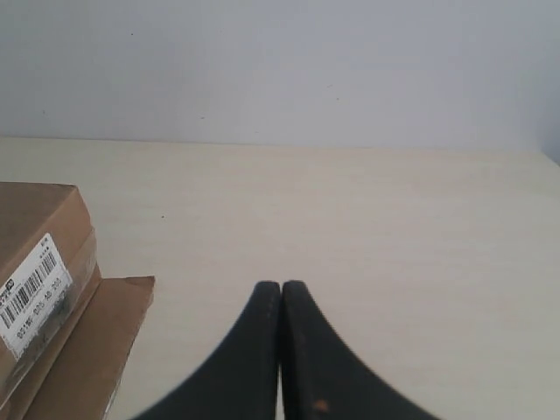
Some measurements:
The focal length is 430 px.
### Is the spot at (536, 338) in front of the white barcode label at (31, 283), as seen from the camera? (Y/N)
N.

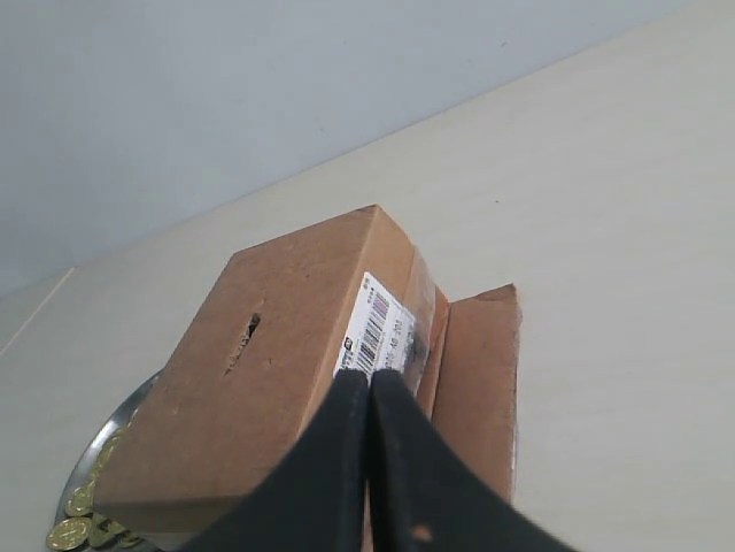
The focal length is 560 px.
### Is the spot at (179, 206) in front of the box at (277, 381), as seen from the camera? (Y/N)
N.

